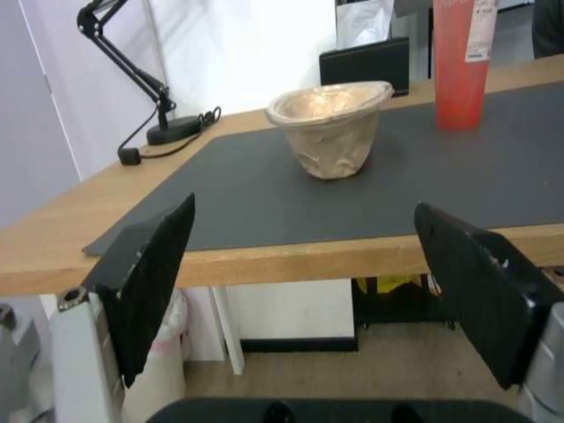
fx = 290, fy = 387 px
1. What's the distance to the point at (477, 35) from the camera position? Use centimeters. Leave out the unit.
34.6
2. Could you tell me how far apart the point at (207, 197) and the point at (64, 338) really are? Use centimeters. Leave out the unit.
30.9
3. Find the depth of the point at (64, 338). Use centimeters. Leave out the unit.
6.6
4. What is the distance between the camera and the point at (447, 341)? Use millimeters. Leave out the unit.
1041
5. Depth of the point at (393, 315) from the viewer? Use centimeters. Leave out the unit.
109.4
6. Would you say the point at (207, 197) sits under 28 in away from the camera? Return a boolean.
True
